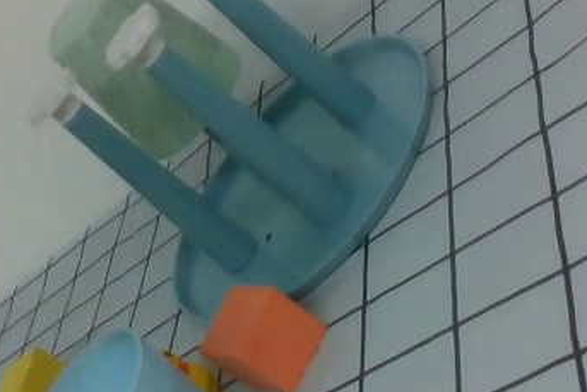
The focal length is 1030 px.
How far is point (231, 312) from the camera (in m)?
0.429
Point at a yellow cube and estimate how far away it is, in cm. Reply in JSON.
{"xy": [28, 379], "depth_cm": 56.2}
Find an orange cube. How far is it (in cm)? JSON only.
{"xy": [262, 339], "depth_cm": 41.6}
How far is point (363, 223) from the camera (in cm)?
44.2
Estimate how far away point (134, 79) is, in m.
0.475
